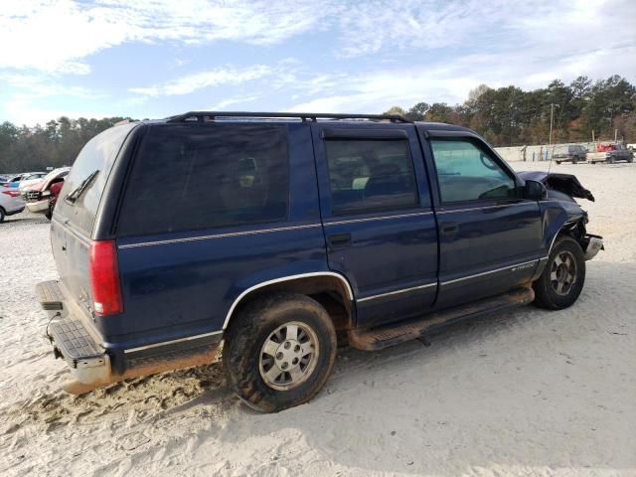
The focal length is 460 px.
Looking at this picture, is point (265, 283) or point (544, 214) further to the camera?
point (544, 214)

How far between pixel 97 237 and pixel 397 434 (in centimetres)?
217

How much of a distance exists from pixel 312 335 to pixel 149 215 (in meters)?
1.38

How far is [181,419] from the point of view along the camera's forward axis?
10.4ft

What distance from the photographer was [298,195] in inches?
126

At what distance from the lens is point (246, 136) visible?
123 inches

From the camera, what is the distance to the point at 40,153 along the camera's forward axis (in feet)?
251

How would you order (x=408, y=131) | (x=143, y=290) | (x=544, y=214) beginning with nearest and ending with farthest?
(x=143, y=290) < (x=408, y=131) < (x=544, y=214)

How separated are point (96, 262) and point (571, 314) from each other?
4.52 m

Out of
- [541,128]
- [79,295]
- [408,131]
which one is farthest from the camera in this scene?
[541,128]

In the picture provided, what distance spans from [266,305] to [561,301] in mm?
3466

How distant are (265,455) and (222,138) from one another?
1.99 metres

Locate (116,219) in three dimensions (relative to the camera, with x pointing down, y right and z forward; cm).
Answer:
(-11, -115, 266)

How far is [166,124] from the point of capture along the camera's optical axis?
2.88 meters

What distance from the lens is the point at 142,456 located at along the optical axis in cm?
279

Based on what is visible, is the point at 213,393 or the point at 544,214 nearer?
the point at 213,393

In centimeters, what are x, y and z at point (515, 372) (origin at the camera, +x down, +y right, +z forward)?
(105, 156, 366)

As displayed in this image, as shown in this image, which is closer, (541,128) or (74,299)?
(74,299)

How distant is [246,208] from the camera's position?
3.04 metres

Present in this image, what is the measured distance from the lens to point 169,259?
107 inches

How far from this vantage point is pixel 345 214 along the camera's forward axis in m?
3.37

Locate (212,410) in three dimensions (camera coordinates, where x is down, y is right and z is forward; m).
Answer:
(1.22, -0.75, 3.28)

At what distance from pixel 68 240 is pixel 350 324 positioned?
6.95 ft
